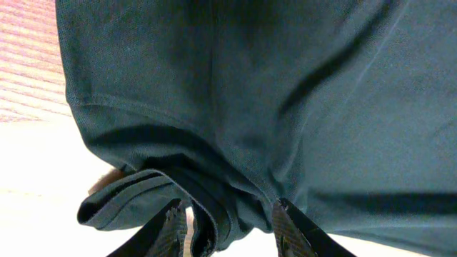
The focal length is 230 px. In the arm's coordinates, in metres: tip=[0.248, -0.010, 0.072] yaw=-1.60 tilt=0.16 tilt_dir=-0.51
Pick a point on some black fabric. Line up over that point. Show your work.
Black fabric: pixel (280, 98)
Going straight down, the gripper lands at: (220, 140)
Gap right in the image ≈ 0.043 m
Gap up in the image ≈ 0.031 m
Image right, in the arm's axes = (cos(yaw), sin(yaw)) = (cos(-1.60), sin(-1.60)) = (-0.029, -1.000)
Image up, in the arm's axes = (-sin(yaw), cos(yaw)) = (1.000, -0.029)
Move = gap right × image right + gap up × image up = 0.043 × (-0.029, -1.000) + 0.031 × (1.000, -0.029) = (0.030, -0.044) m
Goal = tip + move = (0.248, -0.010) + (0.030, -0.044) = (0.278, -0.054) m
Distance to move = √(0.030² + (-0.044)²) = 0.053 m
Lined up before the move (within 0.02 m)? 0.053 ≥ 0.02, so no
